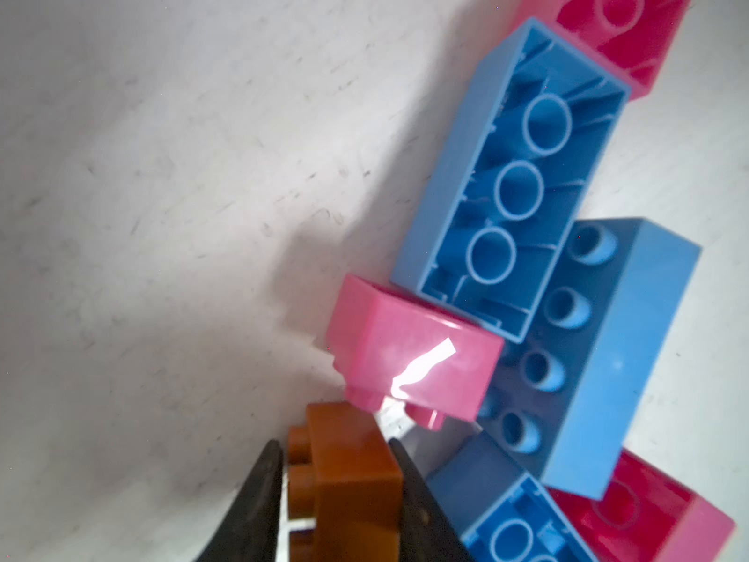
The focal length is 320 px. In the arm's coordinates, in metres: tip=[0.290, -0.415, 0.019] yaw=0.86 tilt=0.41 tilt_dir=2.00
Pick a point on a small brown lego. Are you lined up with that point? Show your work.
Small brown lego: pixel (350, 491)
Where the gripper would land: (331, 453)
Error right in the picture ≈ -0.001 m
Error up in the picture ≈ 0.011 m (measured in the arm's xy plane; from this camera angle, the point appears below the landing spot)
Picture right, in the arm's axes = (cos(yaw), sin(yaw)) = (cos(0.86), sin(0.86)) = (0.652, 0.758)
Picture up, in the arm's axes = (-sin(yaw), cos(yaw)) = (-0.758, 0.652)
Move = error right × picture right + error up × picture up = -0.001 × (0.652, 0.758) + 0.011 × (-0.758, 0.652) = (-0.009, 0.006) m
Goal = tip + move = (0.290, -0.415) + (-0.009, 0.006) = (0.281, -0.409) m
Length of the move = √((-0.009)² + 0.006²) = 0.011 m
Lined up (within 0.02 m)? 0.011 < 0.02, so yes
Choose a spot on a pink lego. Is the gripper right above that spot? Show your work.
Pink lego: pixel (414, 360)
Where the gripper would land: (331, 453)
Error right in the picture ≈ 0.013 m
Error up in the picture ≈ 0.036 m
Picture right, in the arm's axes = (cos(yaw), sin(yaw)) = (cos(0.86), sin(0.86)) = (0.652, 0.758)
Picture up, in the arm's axes = (-sin(yaw), cos(yaw)) = (-0.758, 0.652)
Move = error right × picture right + error up × picture up = 0.013 × (0.652, 0.758) + 0.036 × (-0.758, 0.652) = (-0.019, 0.033) m
Goal = tip + move = (0.290, -0.415) + (-0.019, 0.033) = (0.271, -0.382) m
Length of the move = √((-0.019)² + 0.033²) = 0.038 m
Lined up (within 0.02 m)? 0.038 ≥ 0.02, so no
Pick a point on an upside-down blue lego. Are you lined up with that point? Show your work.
Upside-down blue lego: pixel (511, 185)
Where the gripper would land: (331, 453)
Error right in the picture ≈ 0.044 m
Error up in the picture ≈ 0.073 m
Picture right, in the arm's axes = (cos(yaw), sin(yaw)) = (cos(0.86), sin(0.86)) = (0.652, 0.758)
Picture up, in the arm's axes = (-sin(yaw), cos(yaw)) = (-0.758, 0.652)
Move = error right × picture right + error up × picture up = 0.044 × (0.652, 0.758) + 0.073 × (-0.758, 0.652) = (-0.027, 0.081) m
Goal = tip + move = (0.290, -0.415) + (-0.027, 0.081) = (0.263, -0.334) m
Length of the move = √((-0.027)² + 0.081²) = 0.085 m
Lined up (within 0.02 m)? 0.085 ≥ 0.02, so no
